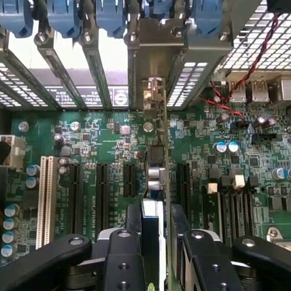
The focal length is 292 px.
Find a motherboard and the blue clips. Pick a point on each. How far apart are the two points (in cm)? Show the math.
Motherboard: at (281, 158), depth ≈ 22.9 cm
Blue clips: at (111, 6), depth ≈ 11.9 cm
Gap in the image plane ≈ 14.7 cm
Depth gap = 22.9 - 11.9 = 11.0 cm
Total distance = √(gap in the image plane² + depth gap²) = √(14.7² + 11.0²) = 18.4 cm
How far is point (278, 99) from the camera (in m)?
0.22
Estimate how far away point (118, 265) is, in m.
0.09
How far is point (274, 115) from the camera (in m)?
0.23
